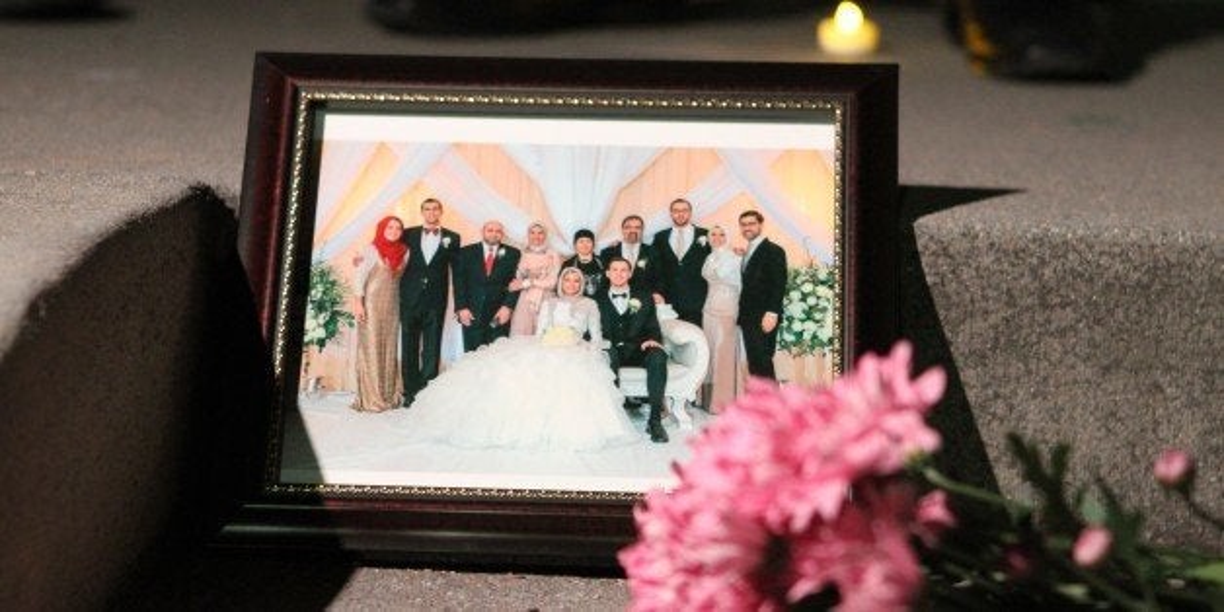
From where this photo was taken, how far away is the framed photograph at [492, 289]?
about 1.155 m
how far past pixel [858, 519] is pixel [630, 316], depth-wise
about 0.322 m
I'd like the distance from the camera to the dark wooden picture frame at [527, 96].
about 1.164 m
From this vantage point, how far off is pixel [673, 166]?
about 1.163 m
Is pixel [193, 262] at less than 0.8 m from the camera? True or false?
false
Can you estimate how far the dark wooden picture frame at [527, 96] is from the framed photograph at [492, 289]?
about 0.102 m
